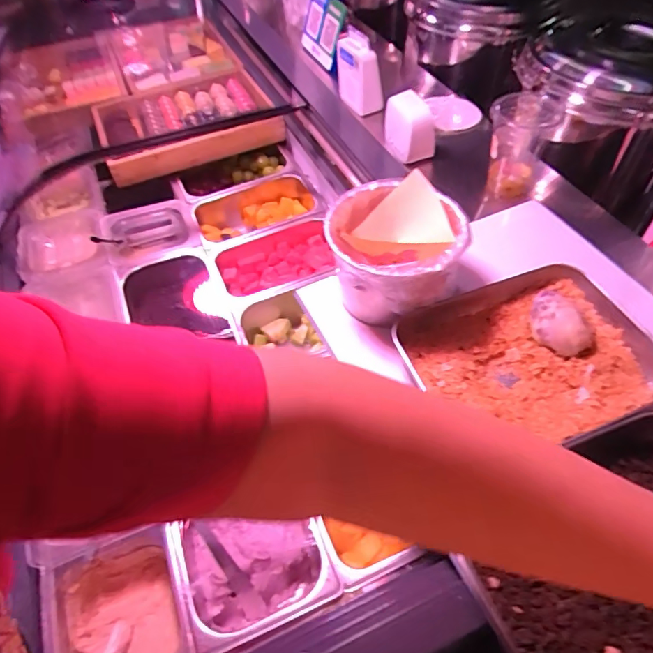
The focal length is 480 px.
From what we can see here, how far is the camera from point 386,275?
505mm

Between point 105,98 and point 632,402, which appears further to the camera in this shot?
point 105,98

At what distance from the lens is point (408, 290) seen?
1.698 feet

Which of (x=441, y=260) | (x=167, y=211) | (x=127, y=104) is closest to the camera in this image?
(x=441, y=260)

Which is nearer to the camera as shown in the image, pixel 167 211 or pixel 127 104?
pixel 167 211

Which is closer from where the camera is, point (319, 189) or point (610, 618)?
point (610, 618)

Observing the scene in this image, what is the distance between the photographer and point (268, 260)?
970 millimetres

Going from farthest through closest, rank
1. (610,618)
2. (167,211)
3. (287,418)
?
(167,211) → (610,618) → (287,418)

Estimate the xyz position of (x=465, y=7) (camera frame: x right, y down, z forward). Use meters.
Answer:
(0.284, -0.651, 0.976)

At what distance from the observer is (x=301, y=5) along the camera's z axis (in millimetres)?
1083

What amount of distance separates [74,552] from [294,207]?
0.764m

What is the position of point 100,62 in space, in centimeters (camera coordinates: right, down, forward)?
(-61.8, -72.1, 130.5)

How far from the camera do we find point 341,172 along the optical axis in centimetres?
101.3

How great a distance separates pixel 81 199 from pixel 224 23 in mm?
622

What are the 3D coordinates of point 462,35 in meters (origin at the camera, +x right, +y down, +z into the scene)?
(0.294, -0.630, 1.035)

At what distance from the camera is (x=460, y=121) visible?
3.060 feet

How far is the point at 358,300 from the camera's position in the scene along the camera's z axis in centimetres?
58.4

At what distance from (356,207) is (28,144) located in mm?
984

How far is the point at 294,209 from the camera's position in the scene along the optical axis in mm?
1071

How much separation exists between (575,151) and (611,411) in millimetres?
597

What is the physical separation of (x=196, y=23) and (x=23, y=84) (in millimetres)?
467

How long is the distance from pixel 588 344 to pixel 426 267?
0.207m

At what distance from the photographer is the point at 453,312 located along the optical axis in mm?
583
